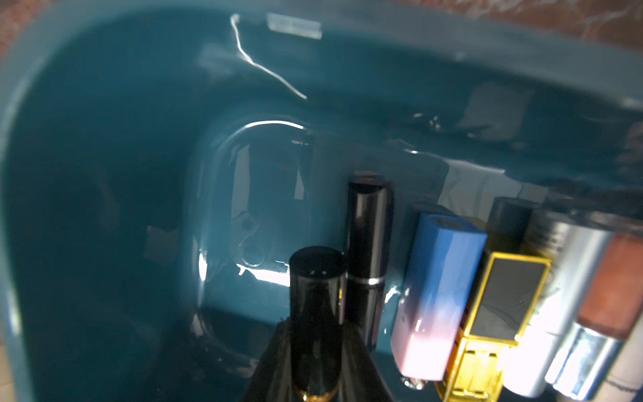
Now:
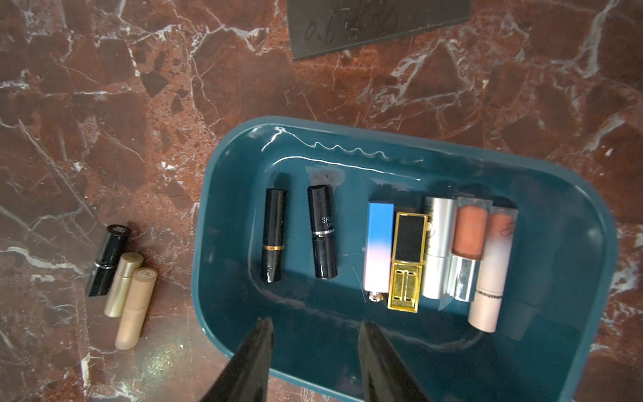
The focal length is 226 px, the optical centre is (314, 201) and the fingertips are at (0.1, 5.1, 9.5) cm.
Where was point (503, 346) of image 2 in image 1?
out of view
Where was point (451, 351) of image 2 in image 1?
out of view
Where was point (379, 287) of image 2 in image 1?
[429, 373]
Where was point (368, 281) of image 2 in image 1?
[411, 364]
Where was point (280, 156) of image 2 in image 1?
[247, 118]
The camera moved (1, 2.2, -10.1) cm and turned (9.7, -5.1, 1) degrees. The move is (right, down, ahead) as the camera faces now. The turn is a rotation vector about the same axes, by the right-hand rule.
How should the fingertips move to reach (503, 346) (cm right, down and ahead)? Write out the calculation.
Match in image 1: out of view, so can't triangulate
Depth ≈ 17.4 cm
Right of the camera ≈ 14.7 cm
Down from the camera ≈ 10.4 cm
From the fingertips = (right, down, depth) - fingertips = (14.7, 10.4, 17.4) - (0.1, 5.1, 9.5) = (14.6, 5.3, 7.9) cm
Between the fingers? no
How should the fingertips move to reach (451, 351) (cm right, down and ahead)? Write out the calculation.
Match in image 1: out of view, so can't triangulate
Depth ≈ 19.3 cm
Right of the camera ≈ 11.8 cm
Down from the camera ≈ 11.9 cm
From the fingertips = (right, down, depth) - fingertips = (11.8, 11.9, 19.3) - (0.1, 5.1, 9.5) = (11.7, 6.8, 9.8) cm
Between the fingers? no
